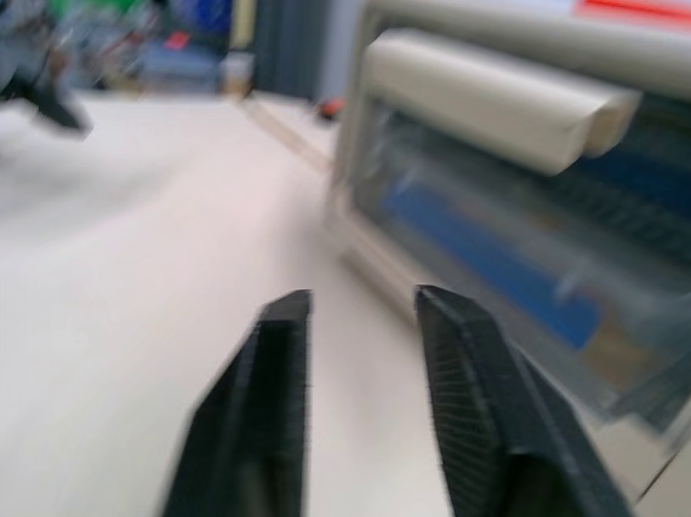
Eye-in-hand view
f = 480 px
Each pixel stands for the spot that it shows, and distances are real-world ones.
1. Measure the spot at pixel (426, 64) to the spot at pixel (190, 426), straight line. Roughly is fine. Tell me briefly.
Close to 20cm.
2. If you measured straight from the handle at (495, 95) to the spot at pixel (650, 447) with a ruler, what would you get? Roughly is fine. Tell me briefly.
That's roughly 15cm.
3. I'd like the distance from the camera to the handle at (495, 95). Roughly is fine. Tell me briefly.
Looks like 19cm.
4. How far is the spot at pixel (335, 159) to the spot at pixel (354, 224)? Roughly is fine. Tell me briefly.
It's about 5cm.
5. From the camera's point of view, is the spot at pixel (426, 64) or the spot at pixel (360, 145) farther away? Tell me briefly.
The spot at pixel (360, 145) sits farther back.
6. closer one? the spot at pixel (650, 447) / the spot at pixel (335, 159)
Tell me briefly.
The spot at pixel (650, 447) is closer to the camera.
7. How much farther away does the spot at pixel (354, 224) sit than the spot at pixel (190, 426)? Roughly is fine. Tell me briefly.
I'd say 28cm.
